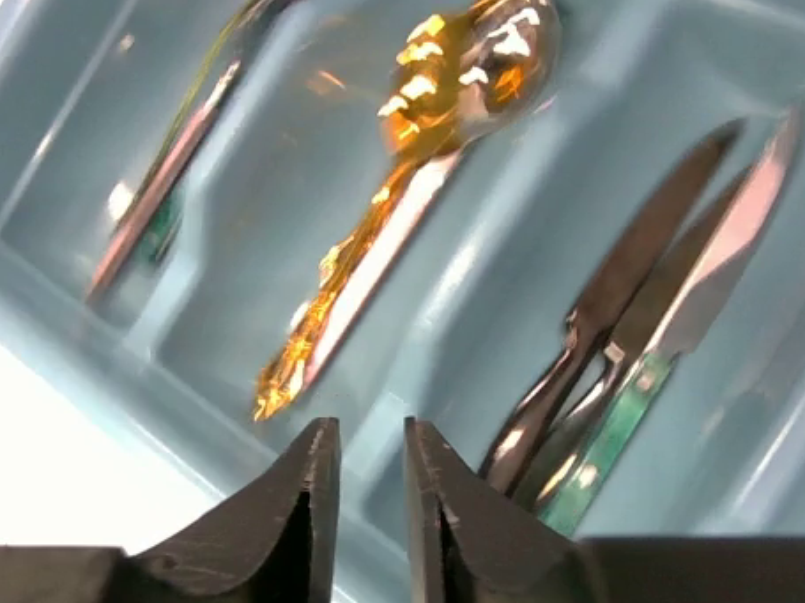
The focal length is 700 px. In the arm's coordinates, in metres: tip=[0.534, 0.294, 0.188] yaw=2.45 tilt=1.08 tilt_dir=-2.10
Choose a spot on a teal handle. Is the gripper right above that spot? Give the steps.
Teal handle: pixel (597, 455)
Where the gripper would land: (482, 456)
Error right in the image ~ 0.049 m
Error up in the image ~ 0.000 m
Image right, in the arm's axes = (cos(yaw), sin(yaw)) = (cos(2.45), sin(2.45)) = (-0.770, 0.638)
Image up, in the arm's axes = (-sin(yaw), cos(yaw)) = (-0.638, -0.770)
Move = error right * image right + error up * image up = 0.049 * (-0.770, 0.638) + 0.000 * (-0.638, -0.770) = (-0.038, 0.031) m
Target = tip + move = (0.534, 0.294) + (-0.038, 0.031) = (0.496, 0.325) m
Distance to move = sqrt((-0.038)**2 + 0.031**2) = 0.049 m
Lined up (within 0.02 m)? 0.049 >= 0.02, so no
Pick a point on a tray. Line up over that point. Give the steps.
Tray: pixel (797, 427)
Where the gripper would land: (482, 456)
Error right in the image ~ 0.111 m
Error up in the image ~ 0.007 m
Image right, in the arm's axes = (cos(yaw), sin(yaw)) = (cos(2.45), sin(2.45)) = (-0.770, 0.638)
Image up, in the arm's axes = (-sin(yaw), cos(yaw)) = (-0.638, -0.770)
Move = error right * image right + error up * image up = 0.111 * (-0.770, 0.638) + 0.007 * (-0.638, -0.770) = (-0.090, 0.065) m
Target = tip + move = (0.534, 0.294) + (-0.090, 0.065) = (0.444, 0.359) m
Distance to move = sqrt((-0.090)**2 + 0.065**2) = 0.111 m
Lined up before moving (within 0.02 m)? 0.111 >= 0.02, so no
